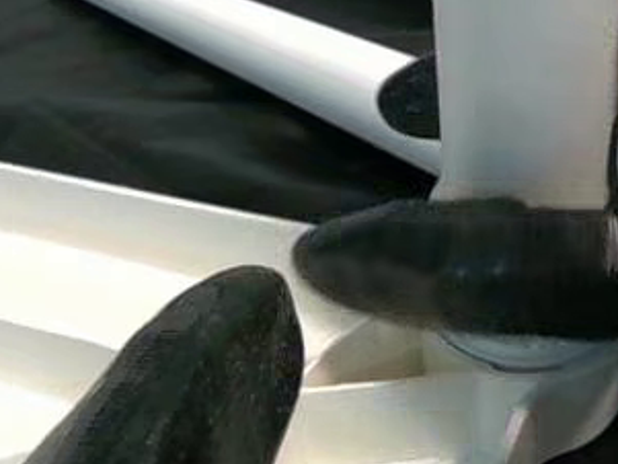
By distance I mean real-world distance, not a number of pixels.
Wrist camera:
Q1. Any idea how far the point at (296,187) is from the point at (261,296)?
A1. 19.3 centimetres or so.

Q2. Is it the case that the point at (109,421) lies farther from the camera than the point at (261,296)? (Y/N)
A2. N

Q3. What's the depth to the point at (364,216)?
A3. 18.5 centimetres, roughly.

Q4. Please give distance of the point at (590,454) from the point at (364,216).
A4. Best guess: 8.5 centimetres.

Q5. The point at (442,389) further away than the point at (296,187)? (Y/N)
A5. N

